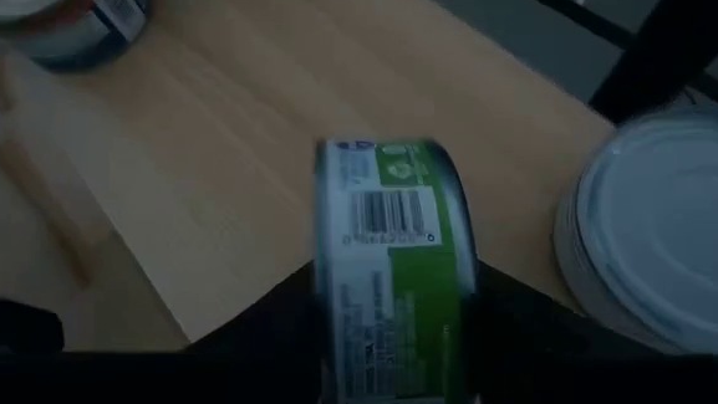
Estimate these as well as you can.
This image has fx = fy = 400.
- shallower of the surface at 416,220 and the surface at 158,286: The surface at 416,220
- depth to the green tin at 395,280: 7.6 cm
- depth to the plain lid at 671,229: 12.9 cm
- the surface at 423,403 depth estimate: 7.8 cm
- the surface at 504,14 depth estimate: 144.0 cm
